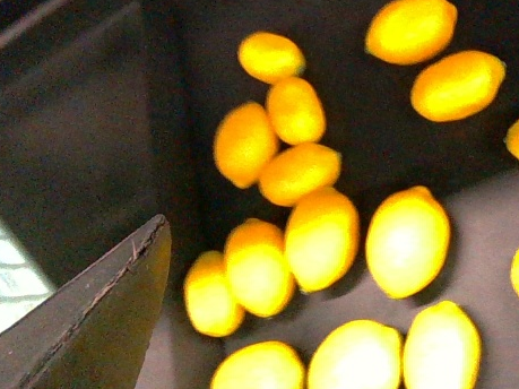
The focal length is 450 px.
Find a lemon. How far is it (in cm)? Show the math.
Position in the image: (407, 242)
Edges: (369, 272), (445, 212)
Size in pixels = √((445 − 369)² + (272 − 212)²) = 97 px
Real size ≈ 7.9 cm
Distance from the camera = focal length × real size ÷ size in pixels = 450 × 7.9 ÷ 97 = 36.6 cm
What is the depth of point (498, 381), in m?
0.330
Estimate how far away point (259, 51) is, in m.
0.521
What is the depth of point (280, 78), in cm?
51.6
